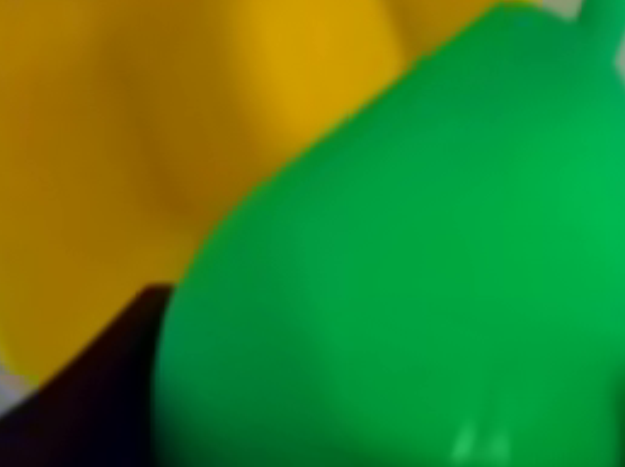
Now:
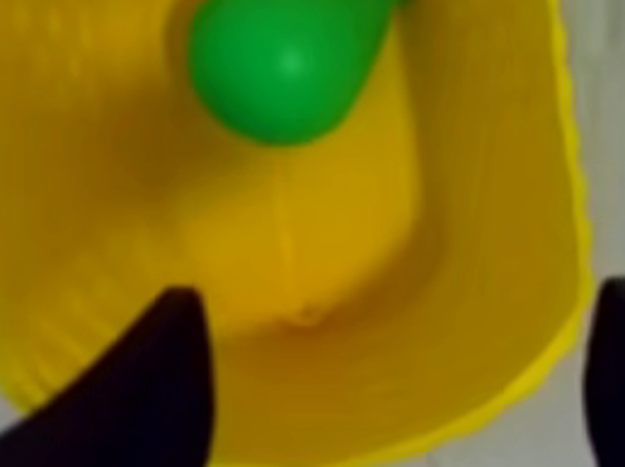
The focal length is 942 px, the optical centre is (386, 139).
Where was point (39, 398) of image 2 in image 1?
[38, 369]
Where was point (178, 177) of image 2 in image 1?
[161, 119]
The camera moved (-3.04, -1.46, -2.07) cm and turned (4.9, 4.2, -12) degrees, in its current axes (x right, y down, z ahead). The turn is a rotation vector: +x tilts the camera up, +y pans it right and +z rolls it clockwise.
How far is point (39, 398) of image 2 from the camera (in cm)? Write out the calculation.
Match in image 1: (38, 369)
Lens distortion: too large to triangulate
Estimated depth ≈ 26.8 cm
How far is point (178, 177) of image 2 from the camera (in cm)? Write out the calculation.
Match in image 1: (161, 119)
Lens distortion: small
Corrected for the turn = (161, 119) rotated by (-4.9, -4.2, 12) degrees = (88, 145)
Parallax in x = 88 - 178 = -90 px
Pixels from centre = 88 - 386 = -298 px
Depth = (focal length · move right - pixels from centre · move ahead) / parallax = (942 · (-3.04) - (-298) · (-2.07)) / (-90) = (-2863.68 - 616.86) / (-90) = -3480.54 / (-90) = 38.7 cm
